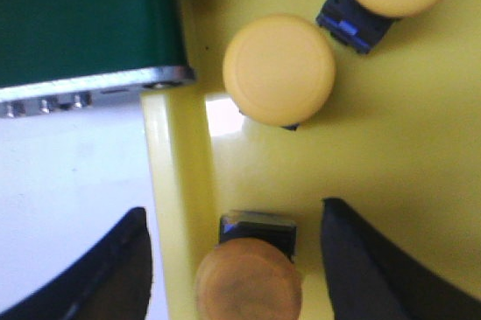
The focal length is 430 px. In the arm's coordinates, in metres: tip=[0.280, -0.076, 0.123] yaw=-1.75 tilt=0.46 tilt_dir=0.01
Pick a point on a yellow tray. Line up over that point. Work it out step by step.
Yellow tray: at (411, 140)
Going straight down, the gripper lands at: (260, 199)
Offset right in the picture ≈ 0.076 m
Offset up in the picture ≈ 0.029 m
Picture right, in the arm's axes = (cos(yaw), sin(yaw)) = (cos(-1.75), sin(-1.75)) = (-0.178, -0.984)
Picture up, in the arm's axes = (-sin(yaw), cos(yaw)) = (0.984, -0.178)
Move = offset right × picture right + offset up × picture up = 0.076 × (-0.178, -0.984) + 0.029 × (0.984, -0.178) = (0.015, -0.080) m
New position = tip + move = (0.280, -0.076) + (0.015, -0.080) = (0.295, -0.156) m
Distance to move = √(0.015² + (-0.080)²) = 0.081 m
Lined up before the move (within 0.02 m)? 0.081 ≥ 0.02, so no
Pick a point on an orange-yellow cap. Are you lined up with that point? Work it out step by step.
Orange-yellow cap: at (247, 281)
Going straight down, the gripper lands at: (260, 199)
Offset right in the picture ≈ -0.002 m
Offset up in the picture ≈ -0.022 m
Picture right, in the arm's axes = (cos(yaw), sin(yaw)) = (cos(-1.75), sin(-1.75)) = (-0.178, -0.984)
Picture up, in the arm's axes = (-sin(yaw), cos(yaw)) = (0.984, -0.178)
Move = offset right × picture right + offset up × picture up = -0.002 × (-0.178, -0.984) + (-0.022) × (0.984, -0.178) = (-0.021, 0.006) m
New position = tip + move = (0.280, -0.076) + (-0.021, 0.006) = (0.259, -0.070) m
Distance to move = √((-0.021)² + 0.006²) = 0.022 m
Lined up (within 0.02 m)? 0.022 ≥ 0.02, so no
